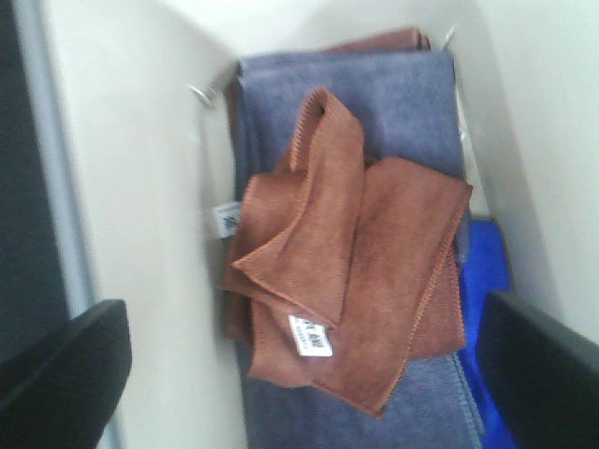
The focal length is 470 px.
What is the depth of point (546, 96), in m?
0.361
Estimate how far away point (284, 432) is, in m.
0.341
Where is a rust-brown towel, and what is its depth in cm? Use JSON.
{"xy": [342, 247], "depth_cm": 31.2}
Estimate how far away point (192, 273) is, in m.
0.323
